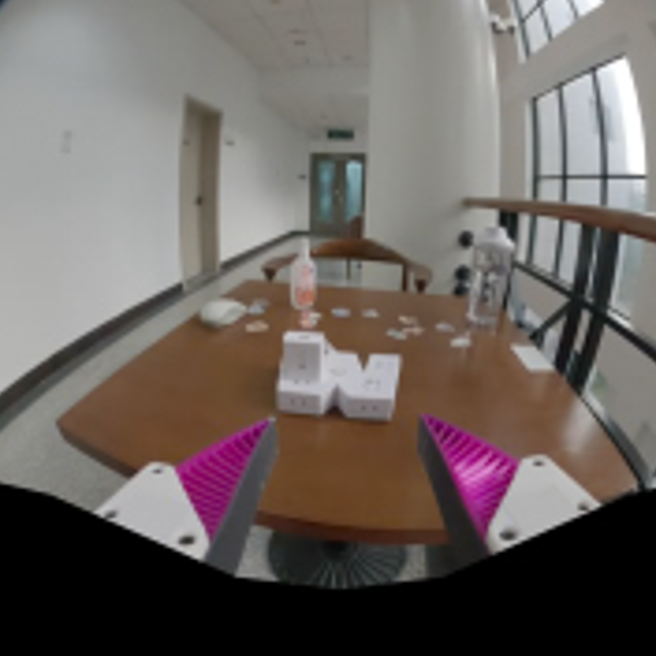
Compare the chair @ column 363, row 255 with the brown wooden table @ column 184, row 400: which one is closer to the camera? The brown wooden table
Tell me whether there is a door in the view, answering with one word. Yes
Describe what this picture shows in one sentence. A gripper with two magenta-ribbed fingers faces a brown table holding white box-like objects, two bottles and small scattered pieces, in a bright hallway with windows and doors.
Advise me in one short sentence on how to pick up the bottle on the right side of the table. Grip it gently around the middle of its body and keep it upright as you lift.
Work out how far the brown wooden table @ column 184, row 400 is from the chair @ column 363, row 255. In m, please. About 1.12 m
